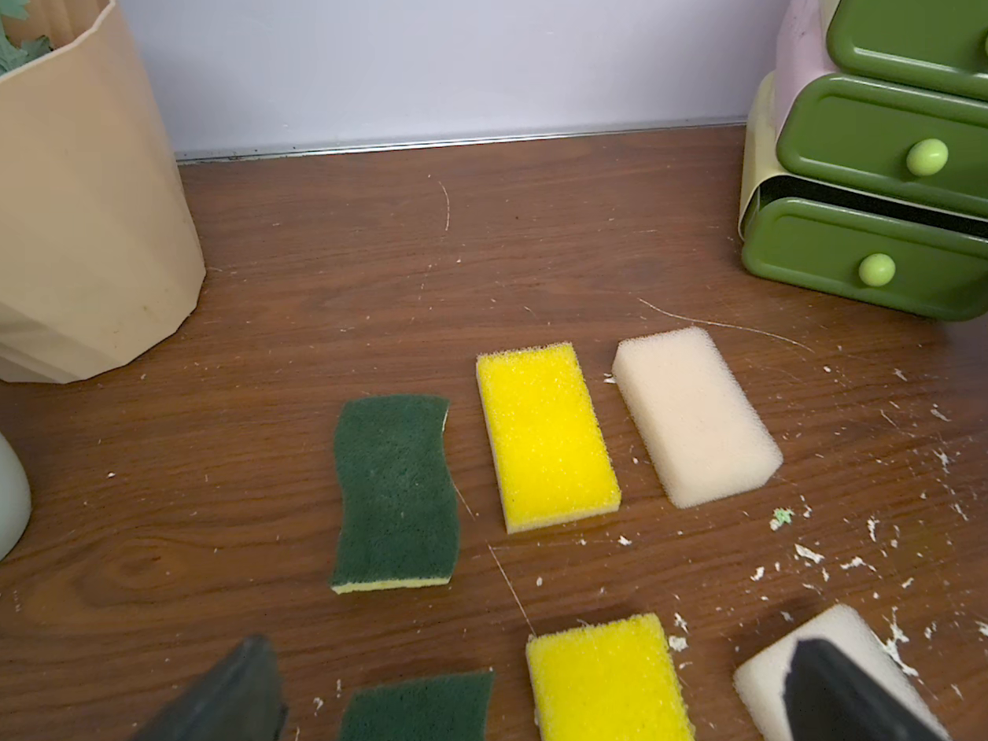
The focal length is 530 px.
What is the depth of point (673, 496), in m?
0.332
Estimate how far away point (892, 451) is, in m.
0.370
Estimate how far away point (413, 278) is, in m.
0.438
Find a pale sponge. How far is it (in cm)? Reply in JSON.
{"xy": [714, 451], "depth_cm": 33.3}
